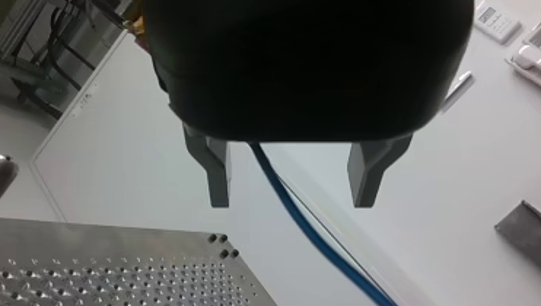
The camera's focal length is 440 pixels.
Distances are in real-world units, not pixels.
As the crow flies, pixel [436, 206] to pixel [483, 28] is four hundred ninety-two millimetres.
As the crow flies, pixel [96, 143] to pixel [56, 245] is one thousand one hundred seventy-five millimetres.
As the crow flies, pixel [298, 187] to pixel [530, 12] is seven hundred forty-nine millimetres.
